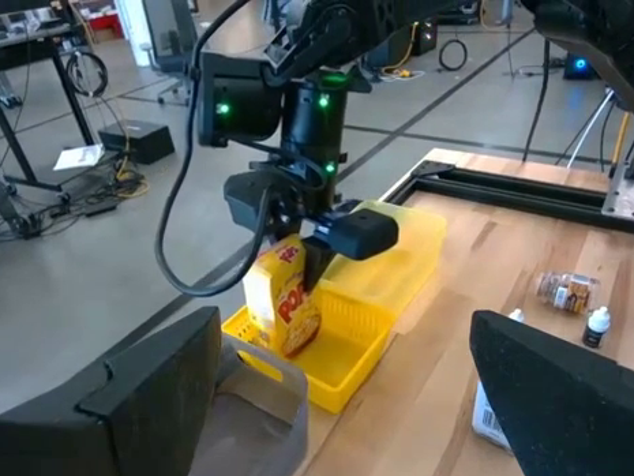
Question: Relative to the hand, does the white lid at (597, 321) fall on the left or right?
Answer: right

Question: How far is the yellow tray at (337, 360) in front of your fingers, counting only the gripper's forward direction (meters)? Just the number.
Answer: 0.313

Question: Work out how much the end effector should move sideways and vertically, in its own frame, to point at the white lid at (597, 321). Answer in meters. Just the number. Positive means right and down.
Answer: [0.282, 0.163]

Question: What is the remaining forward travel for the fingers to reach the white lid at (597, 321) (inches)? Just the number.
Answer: 11.6

